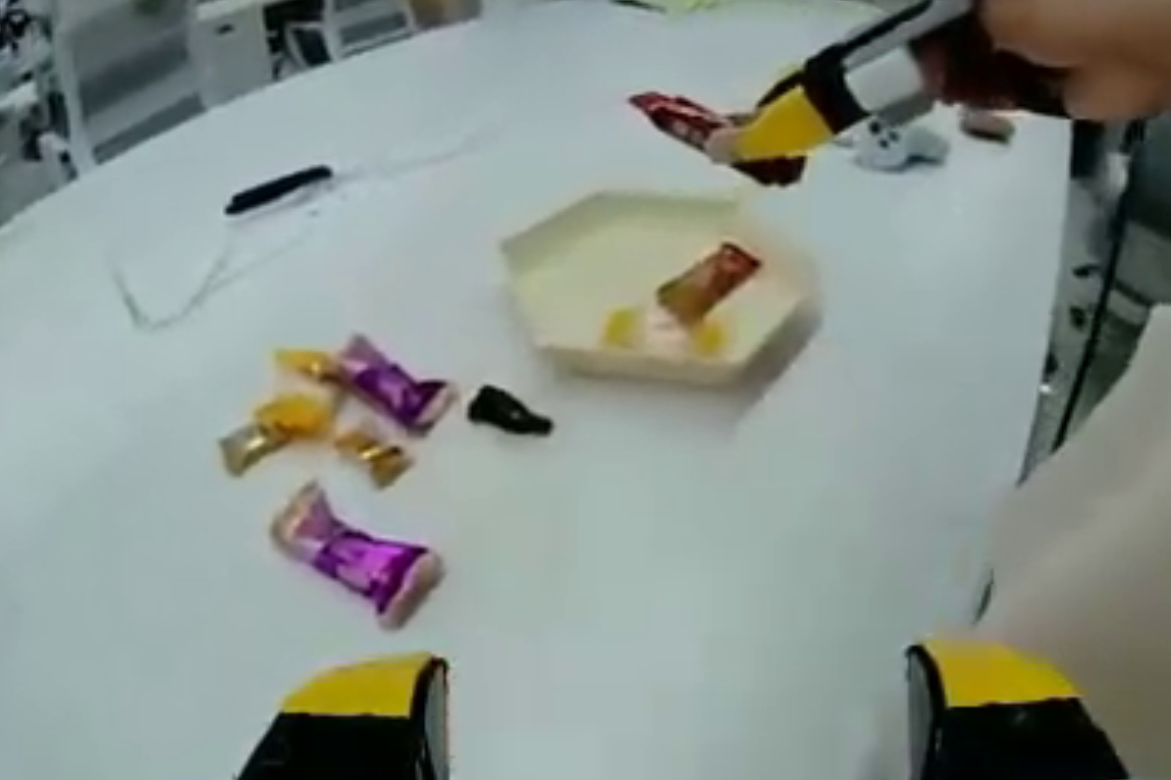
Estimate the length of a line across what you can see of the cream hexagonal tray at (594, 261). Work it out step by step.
Physical span ≈ 21.4 cm
Edges: (510, 280), (818, 296)
Apparent span = √((818 − 510)² + (296 − 280)²) = 308 px
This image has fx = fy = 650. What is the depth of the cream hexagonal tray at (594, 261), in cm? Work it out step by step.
Distance = focal length × physical span / apparent span = 650 × 21.4 / 308 = 45.2 cm
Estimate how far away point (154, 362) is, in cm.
37.3
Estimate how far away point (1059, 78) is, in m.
0.240
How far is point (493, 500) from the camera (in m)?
0.314
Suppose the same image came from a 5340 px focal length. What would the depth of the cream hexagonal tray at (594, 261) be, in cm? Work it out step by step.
Distance = focal length × physical span / apparent span = 5340 × 21.4 / 308 = 371.0 cm
